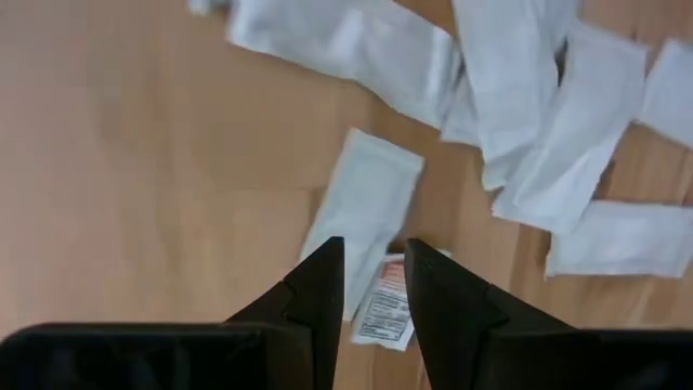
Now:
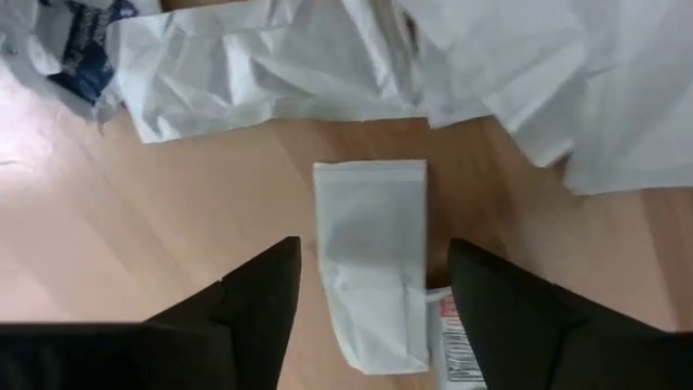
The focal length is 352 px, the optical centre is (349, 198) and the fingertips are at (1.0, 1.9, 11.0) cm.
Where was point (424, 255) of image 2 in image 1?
[399, 225]
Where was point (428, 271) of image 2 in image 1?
[394, 239]
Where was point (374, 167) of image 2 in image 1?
[391, 149]
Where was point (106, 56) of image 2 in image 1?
out of view
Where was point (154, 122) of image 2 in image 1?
[256, 32]
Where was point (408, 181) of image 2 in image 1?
[408, 168]
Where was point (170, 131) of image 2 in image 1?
[268, 46]
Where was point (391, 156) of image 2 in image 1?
[405, 146]
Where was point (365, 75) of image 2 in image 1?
[421, 84]
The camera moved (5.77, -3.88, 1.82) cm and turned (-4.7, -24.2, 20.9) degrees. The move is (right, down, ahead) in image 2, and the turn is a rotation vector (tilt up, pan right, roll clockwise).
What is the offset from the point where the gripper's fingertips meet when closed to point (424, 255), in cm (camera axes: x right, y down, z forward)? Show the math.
Match in image 1: (399, 225)
Lens distortion: small
With the camera's turn undone = (399, 225) rotated by (4.7, 24.2, -20.9) degrees = (570, 145)
Shift in x = 570 - 424 = 146 px
Pixels from centre = 570 - 349 = 221 px
Depth = (focal length * move right - pixels from centre * move ahead) / shift = (352 * 5.77 - 221 * 1.82) / 146 = (2031.04 - 402.22) / 146 = 1628.82 / 146 = 11.2 cm
Right of the camera = (x - centre x) * depth / focal length = (424 - 349) * 11.2 / 352 = 2.4 cm
Down from the camera = (y - centre y) * depth / focal length = (255 - 198) * 11.2 / 352 = 1.8 cm
From the fingertips = (right, down, depth) - fingertips = (2.4, 1.8, 11.2) - (1.0, 1.9, 11.0) = (1.4, -0.1, 0.2) cm
If I closed now, would that point be between the fingertips? yes
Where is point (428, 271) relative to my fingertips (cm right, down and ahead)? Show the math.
Match in image 1: (394, 239)
Lens distortion: small
With the camera's turn undone = (394, 239) rotated by (4.7, 24.2, -20.9) degrees = (569, 163)
Shift in x = 569 - 428 = 141 px
Pixels from centre = 569 - 349 = 220 px
Depth = (focal length * move right - pixels from centre * move ahead) / shift = (352 * 5.77 - 220 * 1.82) / 141 = (2031.04 - 400.4) / 141 = 1630.64 / 141 = 11.6 cm
Right of the camera = (x - centre x) * depth / focal length = (428 - 349) * 11.6 / 352 = 2.6 cm
Down from the camera = (y - centre y) * depth / focal length = (271 - 198) * 11.6 / 352 = 2.4 cm
From the fingertips = (right, down, depth) - fingertips = (2.6, 2.4, 11.6) - (1.0, 1.9, 11.0) = (1.6, 0.5, 0.6) cm
If I closed now, would that point be between the fingertips? yes
